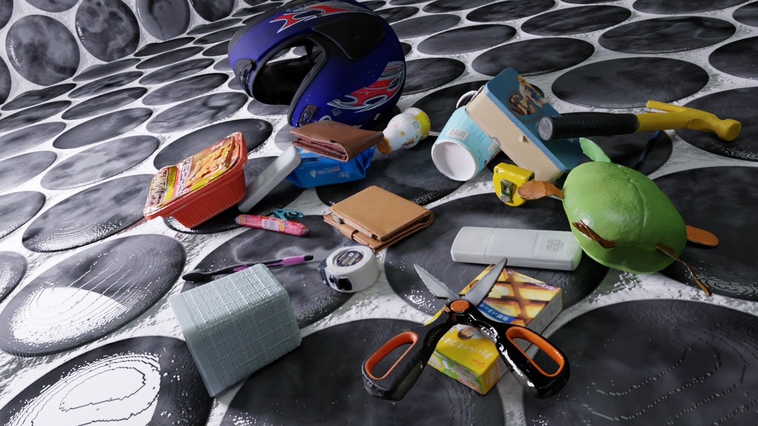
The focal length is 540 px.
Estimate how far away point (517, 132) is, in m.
0.746
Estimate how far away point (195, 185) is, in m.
0.870
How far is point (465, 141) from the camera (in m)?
0.794
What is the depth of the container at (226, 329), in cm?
59.0
